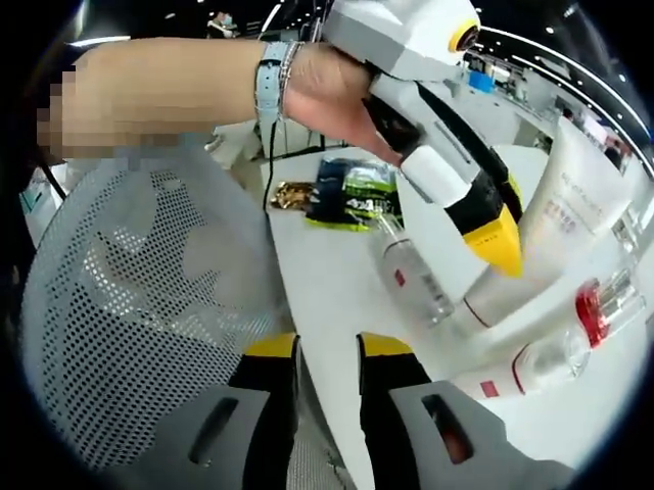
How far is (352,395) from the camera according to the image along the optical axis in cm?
13.9

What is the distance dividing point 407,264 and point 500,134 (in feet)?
8.74

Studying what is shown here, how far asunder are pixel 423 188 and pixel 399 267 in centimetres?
12.0

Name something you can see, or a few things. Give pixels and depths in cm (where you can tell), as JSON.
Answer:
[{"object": "white tube", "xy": [542, 229]}, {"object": "clear bottle", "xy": [409, 278]}, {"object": "pale blue wristband", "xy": [269, 88], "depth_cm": 10.6}]

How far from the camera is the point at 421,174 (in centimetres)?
8.8

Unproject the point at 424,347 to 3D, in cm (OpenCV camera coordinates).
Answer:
(8.3, 9.3, 16.0)

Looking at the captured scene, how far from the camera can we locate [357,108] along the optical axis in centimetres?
11.4

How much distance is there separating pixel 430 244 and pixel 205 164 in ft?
0.85

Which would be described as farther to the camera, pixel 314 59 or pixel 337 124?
pixel 337 124

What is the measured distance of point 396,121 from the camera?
84 millimetres

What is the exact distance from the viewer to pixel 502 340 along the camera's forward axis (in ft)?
0.49

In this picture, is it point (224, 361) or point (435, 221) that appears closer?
point (224, 361)

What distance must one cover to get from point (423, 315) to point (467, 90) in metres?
2.95

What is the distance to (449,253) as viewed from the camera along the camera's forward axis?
0.22 metres

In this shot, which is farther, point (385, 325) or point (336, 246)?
point (336, 246)

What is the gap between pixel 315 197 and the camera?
10.91 inches

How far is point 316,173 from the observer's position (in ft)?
1.05

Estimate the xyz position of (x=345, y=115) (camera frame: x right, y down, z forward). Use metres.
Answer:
(0.011, -0.081, 0.122)
